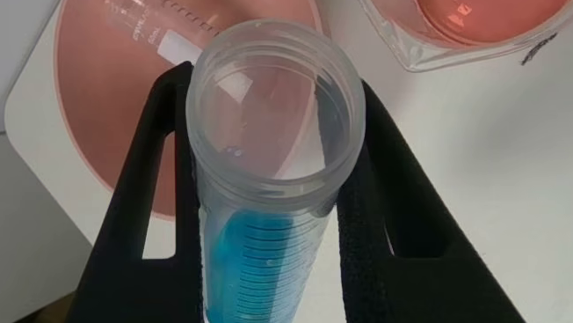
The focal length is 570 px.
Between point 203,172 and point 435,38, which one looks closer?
point 203,172

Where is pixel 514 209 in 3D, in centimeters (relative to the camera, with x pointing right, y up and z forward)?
(10.7, -2.2, 28.9)

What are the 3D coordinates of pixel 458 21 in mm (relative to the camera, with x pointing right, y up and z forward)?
(82, 68, 279)

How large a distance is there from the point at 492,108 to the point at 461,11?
49 millimetres

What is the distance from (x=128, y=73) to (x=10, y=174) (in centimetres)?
24.4

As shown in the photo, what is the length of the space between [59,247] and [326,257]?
1.630 ft

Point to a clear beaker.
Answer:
(387, 3)

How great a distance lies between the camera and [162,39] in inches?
11.11

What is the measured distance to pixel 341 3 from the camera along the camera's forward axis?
30.3cm

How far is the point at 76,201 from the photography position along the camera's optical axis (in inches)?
15.68

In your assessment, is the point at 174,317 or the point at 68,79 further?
the point at 68,79

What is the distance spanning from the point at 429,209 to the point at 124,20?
0.771ft

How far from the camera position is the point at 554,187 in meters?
0.280

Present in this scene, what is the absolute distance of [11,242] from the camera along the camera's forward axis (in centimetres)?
59.2

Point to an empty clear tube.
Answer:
(161, 11)

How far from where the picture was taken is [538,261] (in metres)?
0.289

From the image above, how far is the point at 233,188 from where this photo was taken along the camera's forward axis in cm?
10.1

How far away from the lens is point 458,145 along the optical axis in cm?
29.3

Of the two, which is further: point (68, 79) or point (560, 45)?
point (68, 79)
